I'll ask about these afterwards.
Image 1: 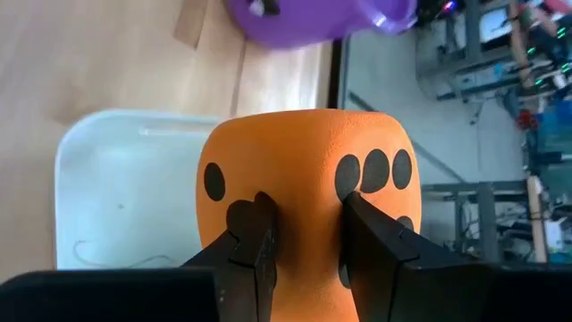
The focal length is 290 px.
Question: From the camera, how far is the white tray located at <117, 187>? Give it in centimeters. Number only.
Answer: 20.0

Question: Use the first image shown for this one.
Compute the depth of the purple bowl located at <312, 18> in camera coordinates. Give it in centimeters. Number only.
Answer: 23.7

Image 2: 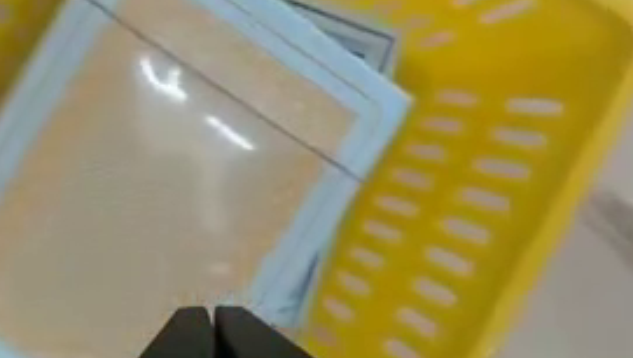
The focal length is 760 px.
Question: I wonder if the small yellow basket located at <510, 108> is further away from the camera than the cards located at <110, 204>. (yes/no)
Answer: Yes.

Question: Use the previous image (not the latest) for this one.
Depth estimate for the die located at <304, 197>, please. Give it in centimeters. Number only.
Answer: 8.9

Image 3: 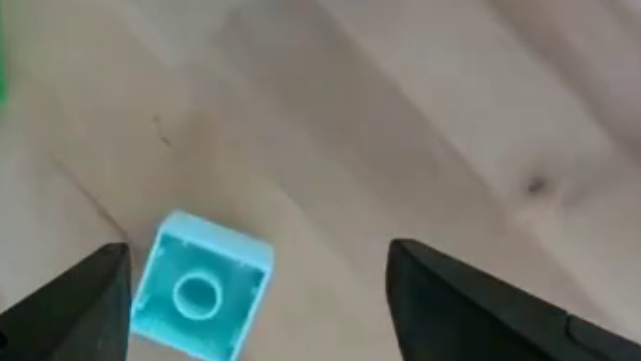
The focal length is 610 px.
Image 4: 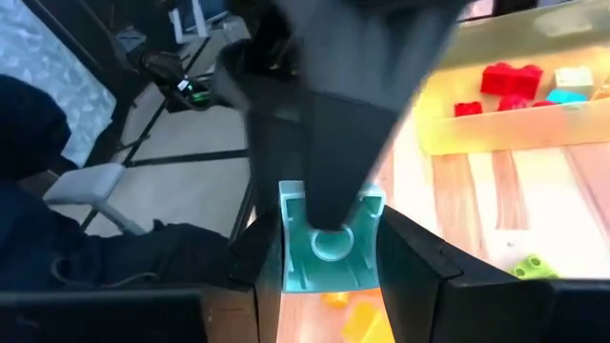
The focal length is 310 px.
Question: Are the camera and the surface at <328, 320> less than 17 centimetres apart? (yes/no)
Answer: No.

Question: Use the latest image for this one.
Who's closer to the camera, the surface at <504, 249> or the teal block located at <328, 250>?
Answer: teal block located at <328, 250>

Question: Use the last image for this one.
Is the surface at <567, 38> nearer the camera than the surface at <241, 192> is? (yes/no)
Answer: Yes.

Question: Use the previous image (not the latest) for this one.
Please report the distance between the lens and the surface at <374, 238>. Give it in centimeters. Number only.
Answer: 18.2

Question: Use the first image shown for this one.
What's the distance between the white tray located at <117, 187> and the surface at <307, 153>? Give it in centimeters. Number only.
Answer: 16.6

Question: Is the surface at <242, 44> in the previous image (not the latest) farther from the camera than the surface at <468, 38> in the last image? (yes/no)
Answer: No.

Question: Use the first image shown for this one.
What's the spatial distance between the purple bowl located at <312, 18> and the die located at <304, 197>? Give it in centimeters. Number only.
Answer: 19.6

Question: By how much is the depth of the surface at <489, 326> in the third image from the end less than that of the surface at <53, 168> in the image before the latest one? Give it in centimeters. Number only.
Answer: 2.6

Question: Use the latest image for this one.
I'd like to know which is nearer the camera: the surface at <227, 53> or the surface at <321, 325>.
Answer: surface at <227, 53>

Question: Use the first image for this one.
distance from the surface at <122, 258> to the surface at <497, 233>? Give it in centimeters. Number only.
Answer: 294.1

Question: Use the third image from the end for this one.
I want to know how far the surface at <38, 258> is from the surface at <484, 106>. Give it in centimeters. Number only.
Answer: 10.2

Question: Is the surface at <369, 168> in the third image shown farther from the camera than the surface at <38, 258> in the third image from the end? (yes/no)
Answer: Yes.

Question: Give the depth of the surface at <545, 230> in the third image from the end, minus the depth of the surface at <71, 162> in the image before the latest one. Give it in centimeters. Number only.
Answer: -2.6

